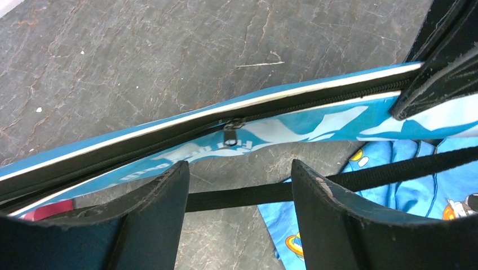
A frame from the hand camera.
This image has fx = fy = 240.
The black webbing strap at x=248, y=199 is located 16.8 cm from the end effector's fingertips.
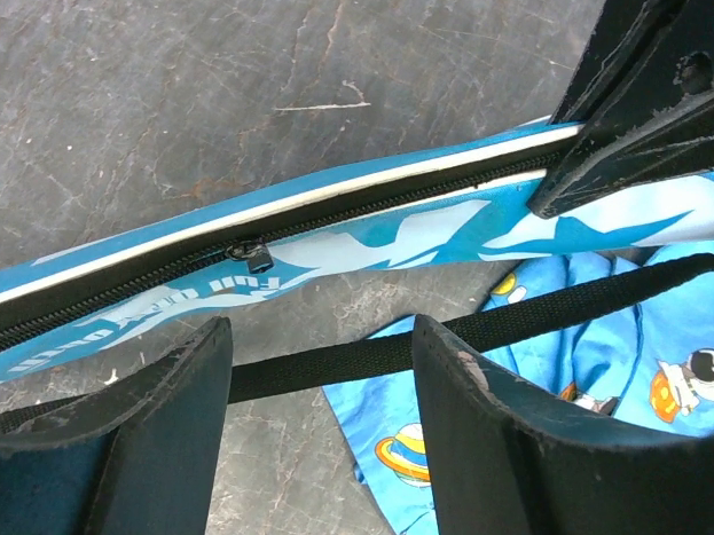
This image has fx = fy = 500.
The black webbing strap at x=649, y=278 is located 14.0 cm from the end effector's fingertips.
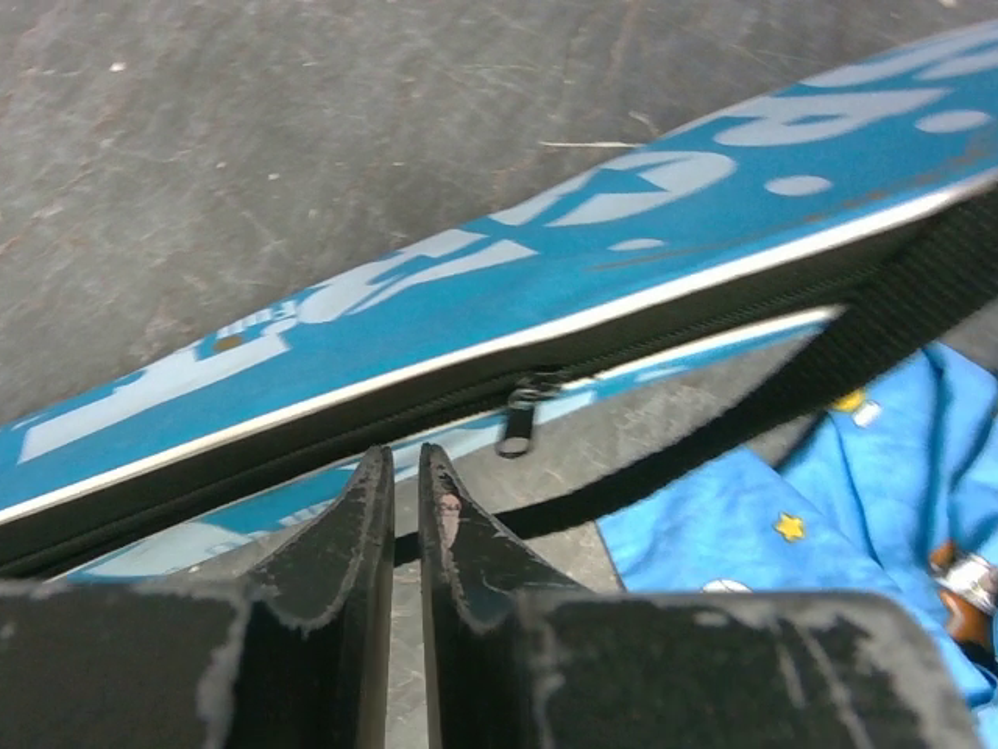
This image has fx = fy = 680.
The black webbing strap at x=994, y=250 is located 14.5 cm from the end effector's fingertips.
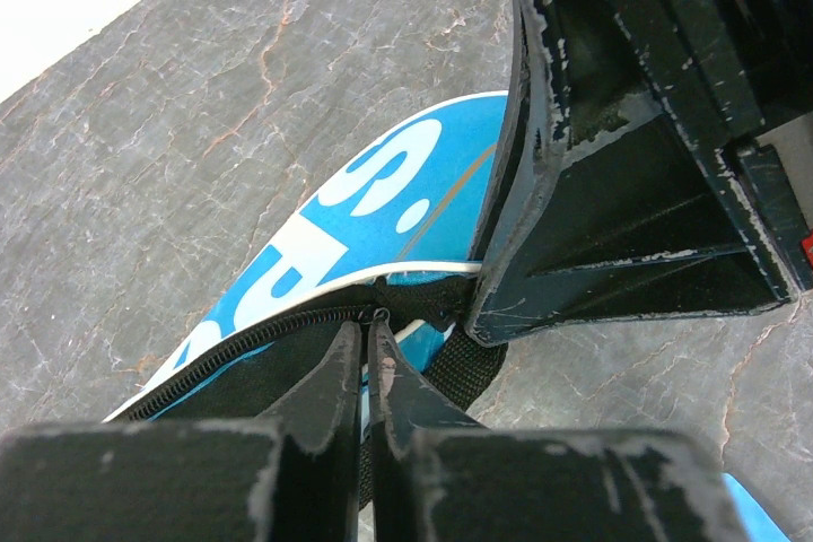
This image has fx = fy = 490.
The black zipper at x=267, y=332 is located 3.0 cm from the end effector's fingertips.
